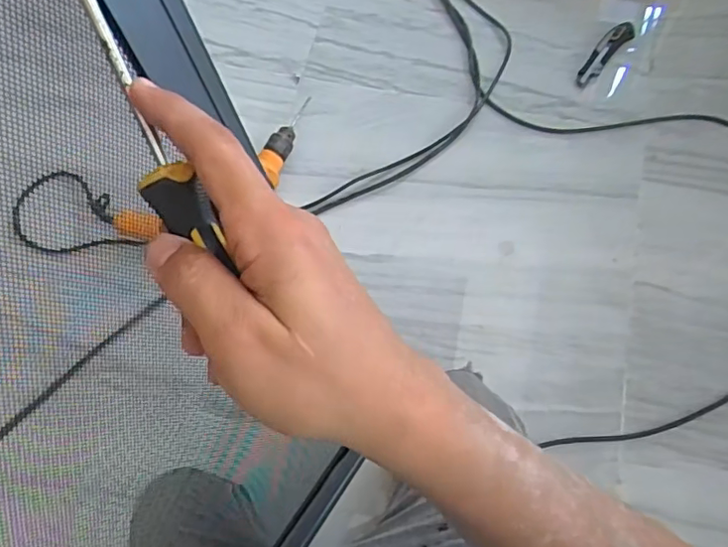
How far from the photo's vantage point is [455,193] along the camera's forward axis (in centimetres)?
91.4

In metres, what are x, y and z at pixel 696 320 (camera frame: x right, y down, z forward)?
(0.489, 0.068, 0.834)

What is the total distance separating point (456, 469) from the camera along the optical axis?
0.213 m

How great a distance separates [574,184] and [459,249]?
0.239 metres

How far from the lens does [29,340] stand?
0.878 m

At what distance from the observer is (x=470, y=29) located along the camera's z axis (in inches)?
40.56

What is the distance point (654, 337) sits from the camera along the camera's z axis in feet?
2.693

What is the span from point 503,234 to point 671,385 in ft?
1.047

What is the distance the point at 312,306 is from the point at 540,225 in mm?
766

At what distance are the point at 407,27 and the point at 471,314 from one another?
57.0 centimetres

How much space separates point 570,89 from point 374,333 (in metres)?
0.917

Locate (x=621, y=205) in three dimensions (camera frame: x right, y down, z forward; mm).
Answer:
(414, -110, 912)

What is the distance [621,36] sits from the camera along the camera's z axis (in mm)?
1006

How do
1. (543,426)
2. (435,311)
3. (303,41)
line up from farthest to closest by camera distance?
1. (303,41)
2. (435,311)
3. (543,426)

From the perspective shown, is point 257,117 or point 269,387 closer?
point 269,387

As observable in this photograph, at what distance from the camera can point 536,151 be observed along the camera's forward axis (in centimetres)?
98.0

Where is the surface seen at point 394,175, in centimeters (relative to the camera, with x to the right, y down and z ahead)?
(5.0, -16.3, 94.8)

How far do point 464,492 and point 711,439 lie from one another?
77.6 centimetres

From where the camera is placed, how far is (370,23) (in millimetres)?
1085

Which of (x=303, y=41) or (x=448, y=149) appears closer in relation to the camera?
(x=448, y=149)

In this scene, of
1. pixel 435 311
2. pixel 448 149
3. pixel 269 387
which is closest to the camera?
pixel 269 387

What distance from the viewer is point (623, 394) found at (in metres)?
0.803

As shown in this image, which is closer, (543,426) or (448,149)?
(543,426)
